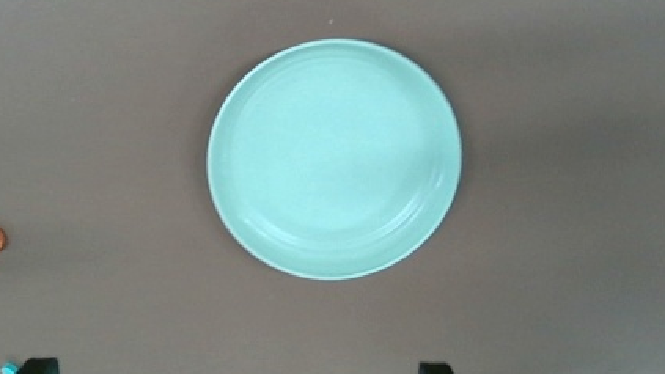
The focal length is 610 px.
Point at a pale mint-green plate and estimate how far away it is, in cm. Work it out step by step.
Pixel: (335, 159)
Opposite edges: (208, 159), (459, 159)
Apparent size = 459 - 208 = 251 px
True size ~ 19.6 cm
Distance from the camera = focal length * true size / apparent size = 610 * 19.6 / 251 = 47.6 cm
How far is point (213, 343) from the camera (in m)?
0.56
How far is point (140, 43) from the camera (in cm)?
46.9
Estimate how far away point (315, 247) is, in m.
0.52
